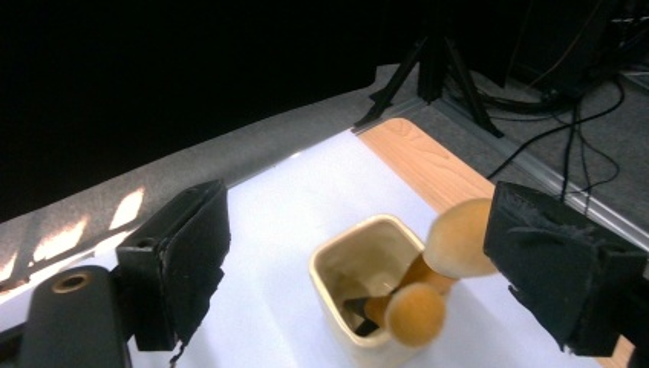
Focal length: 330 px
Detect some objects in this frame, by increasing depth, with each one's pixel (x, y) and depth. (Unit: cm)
- beige plastic cup: [369, 258], 29.8 cm
- black cable: [567, 155], 120.2 cm
- black tripod: [437, 52], 131.5 cm
- black cable: [557, 103], 134.6 cm

